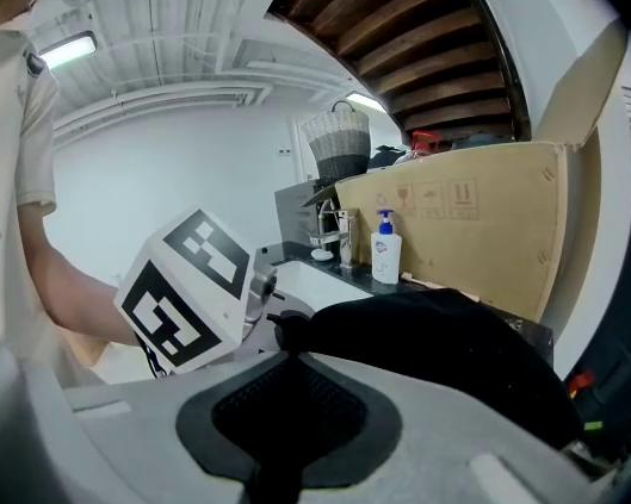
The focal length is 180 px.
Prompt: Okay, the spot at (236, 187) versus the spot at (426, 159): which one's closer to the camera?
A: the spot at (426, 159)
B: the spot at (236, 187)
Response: A

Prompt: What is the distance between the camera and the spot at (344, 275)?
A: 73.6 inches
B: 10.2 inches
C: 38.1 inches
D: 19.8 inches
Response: D

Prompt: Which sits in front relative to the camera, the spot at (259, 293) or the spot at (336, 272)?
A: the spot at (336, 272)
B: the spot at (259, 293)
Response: B

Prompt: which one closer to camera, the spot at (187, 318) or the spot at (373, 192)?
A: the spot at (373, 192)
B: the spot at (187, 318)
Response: B

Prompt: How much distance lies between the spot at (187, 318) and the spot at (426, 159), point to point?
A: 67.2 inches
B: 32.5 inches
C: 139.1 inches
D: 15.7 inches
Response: D

